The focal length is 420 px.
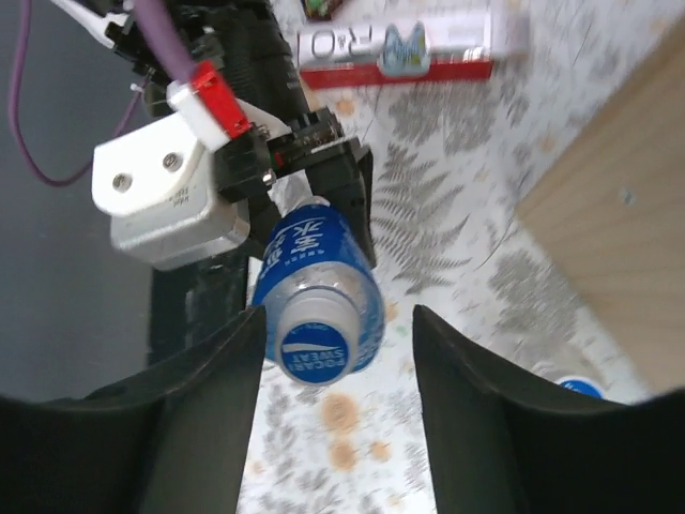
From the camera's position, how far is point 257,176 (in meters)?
0.13

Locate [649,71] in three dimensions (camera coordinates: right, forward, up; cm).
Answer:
(9.6, 13.1, 6.0)

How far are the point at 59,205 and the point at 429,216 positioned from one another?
1.541ft

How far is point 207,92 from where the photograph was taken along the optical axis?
0.11 meters

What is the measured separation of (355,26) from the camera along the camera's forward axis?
16.14 inches

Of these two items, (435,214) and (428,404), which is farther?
(435,214)

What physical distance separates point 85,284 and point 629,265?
0.56m

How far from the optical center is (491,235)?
0.40 metres

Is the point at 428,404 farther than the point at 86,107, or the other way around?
the point at 86,107

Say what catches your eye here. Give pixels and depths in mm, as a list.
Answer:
- whitish-blue cap [313, 349]: 151 mm
- red-and-white box [396, 48]: 397 mm

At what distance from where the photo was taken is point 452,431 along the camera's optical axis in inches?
3.76

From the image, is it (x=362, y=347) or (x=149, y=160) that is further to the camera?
(x=362, y=347)

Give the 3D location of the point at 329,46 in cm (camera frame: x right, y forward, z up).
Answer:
(-1.4, 41.4, 21.3)

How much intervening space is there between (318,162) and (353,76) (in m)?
0.29

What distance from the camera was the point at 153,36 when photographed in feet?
0.34

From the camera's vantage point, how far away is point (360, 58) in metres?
0.41

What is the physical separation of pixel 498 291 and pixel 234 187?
32.7 cm

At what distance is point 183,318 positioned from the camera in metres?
0.48
